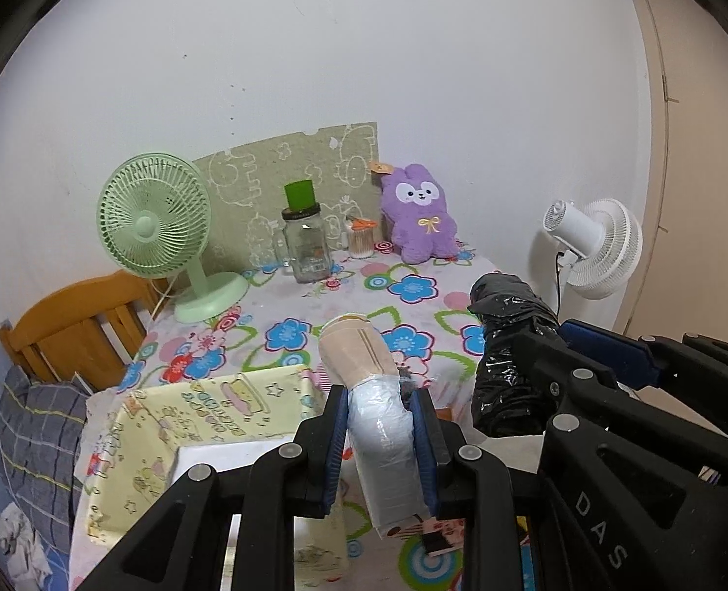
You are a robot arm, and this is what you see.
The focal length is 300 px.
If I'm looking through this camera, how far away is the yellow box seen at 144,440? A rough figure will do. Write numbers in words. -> Twenty-one centimetres.
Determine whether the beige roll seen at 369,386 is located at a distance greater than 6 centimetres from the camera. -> Yes.
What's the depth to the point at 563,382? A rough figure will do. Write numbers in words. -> Eight centimetres.
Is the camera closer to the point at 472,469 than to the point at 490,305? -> Yes.
